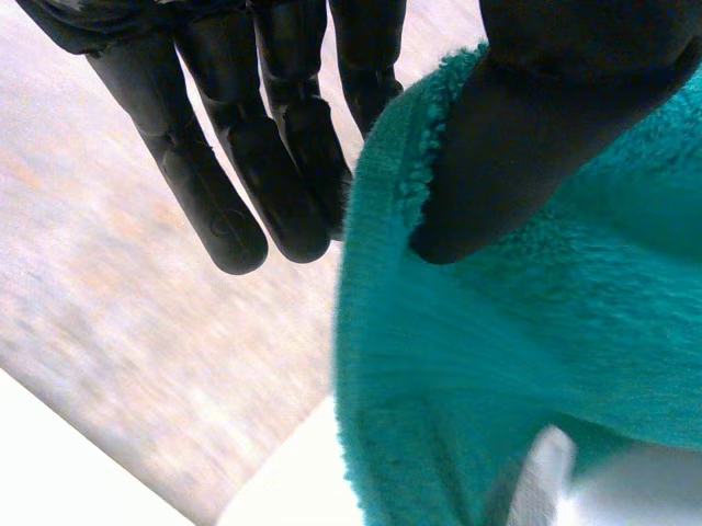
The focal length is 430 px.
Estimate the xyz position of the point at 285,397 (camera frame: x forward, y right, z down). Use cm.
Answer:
(72.5, -11.2, 22.0)

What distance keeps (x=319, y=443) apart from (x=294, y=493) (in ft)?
0.267

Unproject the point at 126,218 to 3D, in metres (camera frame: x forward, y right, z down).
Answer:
(0.660, -0.348, -0.074)

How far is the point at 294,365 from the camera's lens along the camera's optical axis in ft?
2.389

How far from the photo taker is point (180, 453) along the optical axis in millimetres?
684

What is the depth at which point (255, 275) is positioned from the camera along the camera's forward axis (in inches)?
27.96

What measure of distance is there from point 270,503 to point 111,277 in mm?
414

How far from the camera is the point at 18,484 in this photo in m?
0.488

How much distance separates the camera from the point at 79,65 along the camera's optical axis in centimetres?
64.0

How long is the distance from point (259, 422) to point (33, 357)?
0.351 meters

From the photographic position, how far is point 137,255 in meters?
0.665

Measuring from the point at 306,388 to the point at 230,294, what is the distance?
0.205m

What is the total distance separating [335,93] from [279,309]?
38.2 cm

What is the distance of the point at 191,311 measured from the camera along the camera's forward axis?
686mm

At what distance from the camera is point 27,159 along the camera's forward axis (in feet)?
2.048

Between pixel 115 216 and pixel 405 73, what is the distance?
545mm

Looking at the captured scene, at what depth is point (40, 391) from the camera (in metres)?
0.635

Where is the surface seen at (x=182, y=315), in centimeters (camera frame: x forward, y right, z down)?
(68.3, -26.9, 7.7)
